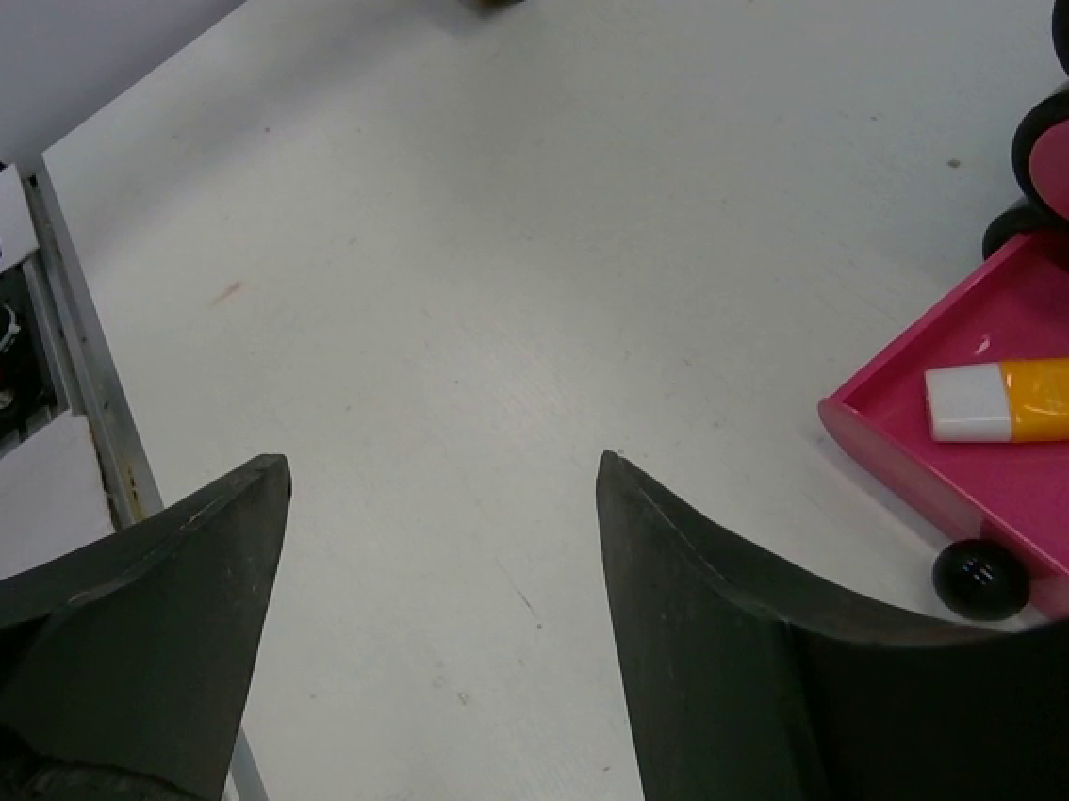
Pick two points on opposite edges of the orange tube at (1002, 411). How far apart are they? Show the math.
Physical span ≈ 3.3 cm
Edges: (999, 363), (1004, 442)
Span in the image = √((1004 - 999)² + (442 - 363)²) = 79 px
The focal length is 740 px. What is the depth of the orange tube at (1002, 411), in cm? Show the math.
Depth = focal length · physical span / span in the image = 740 · 3.3 / 79 = 30.9 cm
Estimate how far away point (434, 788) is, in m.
0.327
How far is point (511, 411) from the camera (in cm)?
41.4
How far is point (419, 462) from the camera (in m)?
0.419
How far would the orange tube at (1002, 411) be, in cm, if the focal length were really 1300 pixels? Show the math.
Depth = focal length · physical span / span in the image = 1300 · 3.3 / 79 = 54.3 cm
